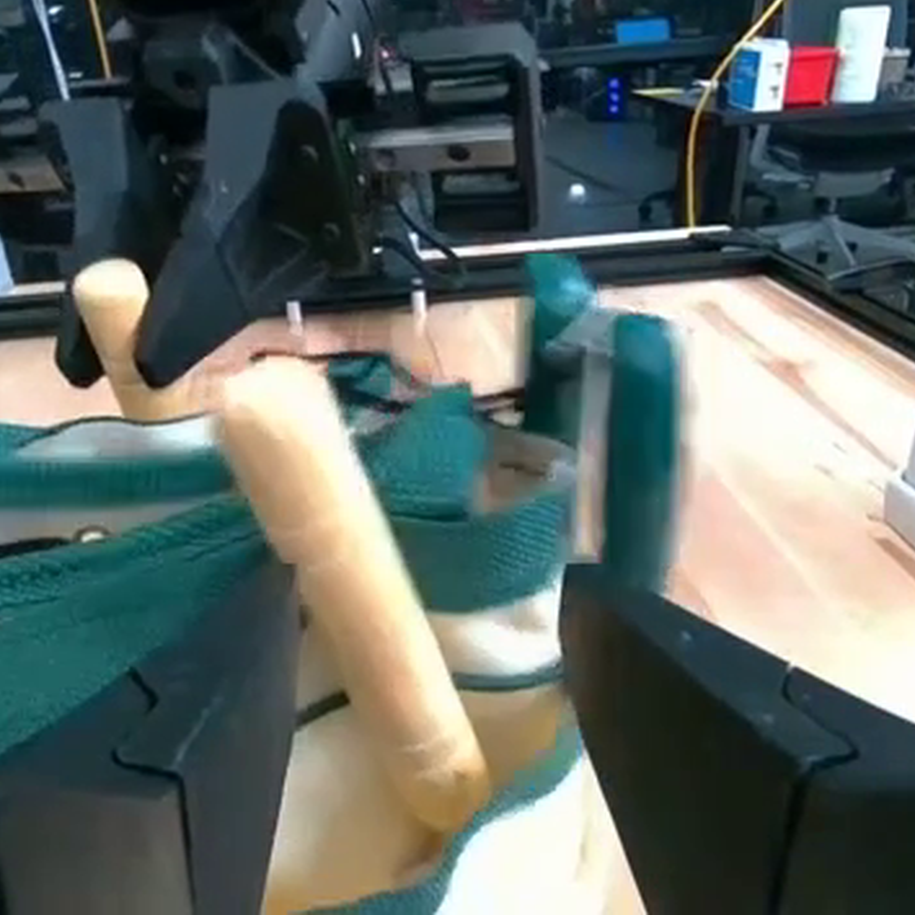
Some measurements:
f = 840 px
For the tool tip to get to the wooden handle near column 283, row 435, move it 2.1 centimeters left, 2.1 centimeters up and 0.3 centimeters forward.
